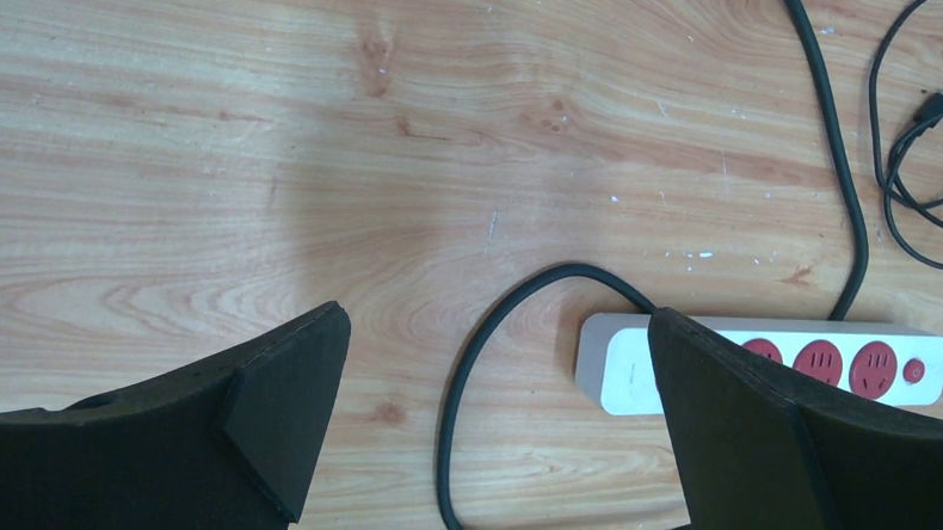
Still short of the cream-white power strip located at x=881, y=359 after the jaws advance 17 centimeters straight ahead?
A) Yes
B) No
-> B
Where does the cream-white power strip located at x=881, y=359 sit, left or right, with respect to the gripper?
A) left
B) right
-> B
